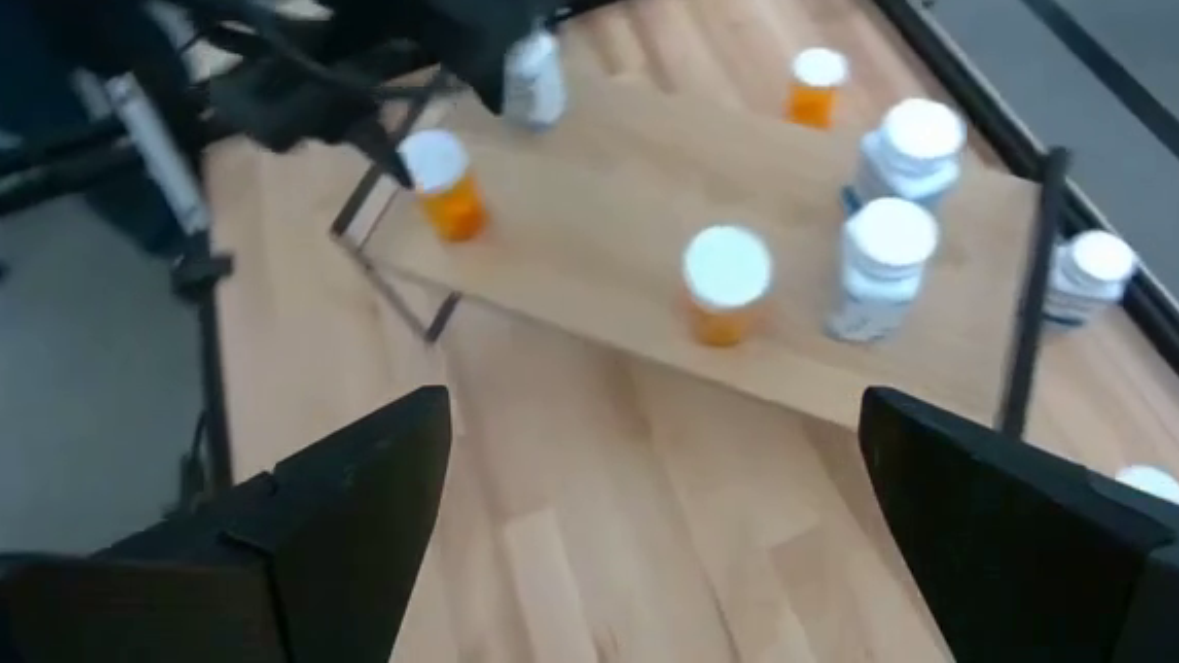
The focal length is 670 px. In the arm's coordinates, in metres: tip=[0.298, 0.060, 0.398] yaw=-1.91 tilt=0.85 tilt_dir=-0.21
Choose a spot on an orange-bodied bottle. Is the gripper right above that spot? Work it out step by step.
Orange-bodied bottle: at (433, 151)
Going straight down, the gripper lands at: (697, 588)
Gap right in the image ≈ -0.140 m
Gap up in the image ≈ 0.227 m
Image right, in the arm's axes = (cos(yaw), sin(yaw)) = (cos(-1.91), sin(-1.91)) = (-0.333, -0.943)
Image up, in the arm's axes = (-sin(yaw), cos(yaw)) = (0.943, -0.333)
Move = gap right × image right + gap up × image up = -0.140 × (-0.333, -0.943) + 0.227 × (0.943, -0.333) = (0.261, 0.056) m
New position = tip + move = (0.298, 0.060) + (0.261, 0.056) = (0.559, 0.116) m
Length of the move = √(0.261² + 0.056²) = 0.267 m
Lined up (within 0.02 m)? 0.267 ≥ 0.02, so no
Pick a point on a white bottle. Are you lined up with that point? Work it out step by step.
White bottle: at (889, 231)
Going straight down, the gripper lands at: (697, 588)
Gap right in the image ≈ 0.107 m
Gap up in the image ≈ 0.146 m
Image right, in the arm's axes = (cos(yaw), sin(yaw)) = (cos(-1.91), sin(-1.91)) = (-0.333, -0.943)
Image up, in the arm's axes = (-sin(yaw), cos(yaw)) = (0.943, -0.333)
Move = gap right × image right + gap up × image up = 0.107 × (-0.333, -0.943) + 0.146 × (0.943, -0.333) = (0.102, -0.150) m
New position = tip + move = (0.298, 0.060) + (0.102, -0.150) = (0.400, -0.090) m
Length of the move = √(0.102² + (-0.150)²) = 0.181 m
Lined up (within 0.02 m)? 0.181 ≥ 0.02, so no
